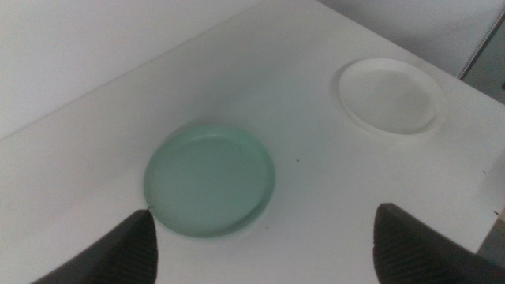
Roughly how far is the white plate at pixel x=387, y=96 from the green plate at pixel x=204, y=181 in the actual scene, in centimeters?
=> 36.9
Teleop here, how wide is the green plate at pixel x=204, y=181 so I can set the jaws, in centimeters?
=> 19.2
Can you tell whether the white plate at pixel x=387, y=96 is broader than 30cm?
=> No.
